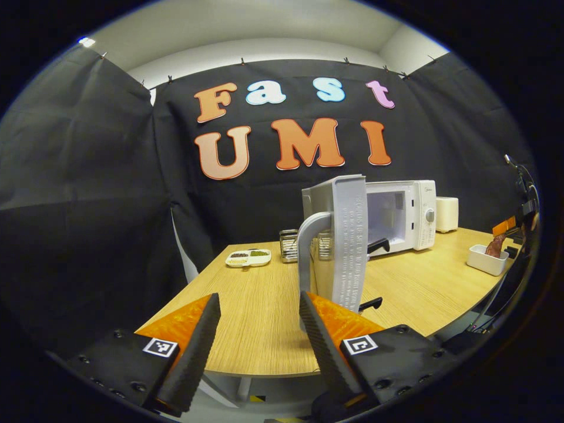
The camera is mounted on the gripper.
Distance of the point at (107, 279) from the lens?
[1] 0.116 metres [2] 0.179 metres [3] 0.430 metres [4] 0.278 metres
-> 3
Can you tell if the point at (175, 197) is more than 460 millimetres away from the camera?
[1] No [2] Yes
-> 2
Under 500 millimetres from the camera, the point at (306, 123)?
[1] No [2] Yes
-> 1
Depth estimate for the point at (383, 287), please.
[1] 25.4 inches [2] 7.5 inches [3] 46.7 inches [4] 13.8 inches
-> 4
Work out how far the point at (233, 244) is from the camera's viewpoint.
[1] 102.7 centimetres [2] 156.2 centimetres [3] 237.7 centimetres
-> 1
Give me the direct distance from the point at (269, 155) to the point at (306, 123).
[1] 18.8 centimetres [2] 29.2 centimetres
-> 2
